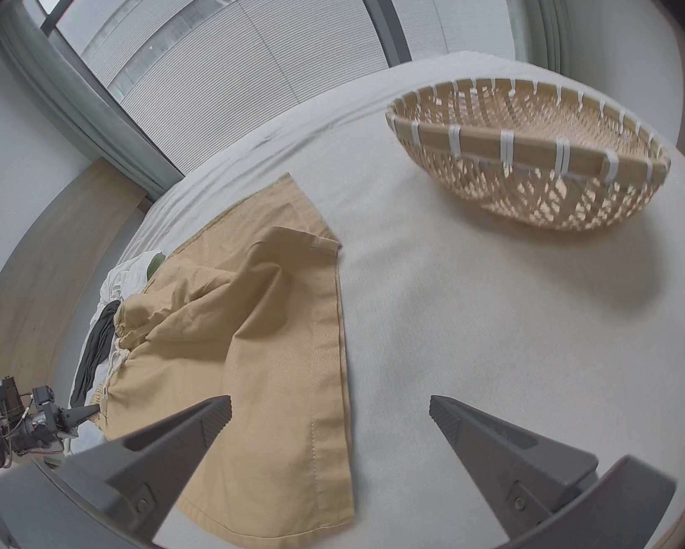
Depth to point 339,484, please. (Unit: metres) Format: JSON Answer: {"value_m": 0.094}
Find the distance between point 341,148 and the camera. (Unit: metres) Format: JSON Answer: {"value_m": 0.344}
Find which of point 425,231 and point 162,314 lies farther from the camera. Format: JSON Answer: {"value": "point 162,314"}
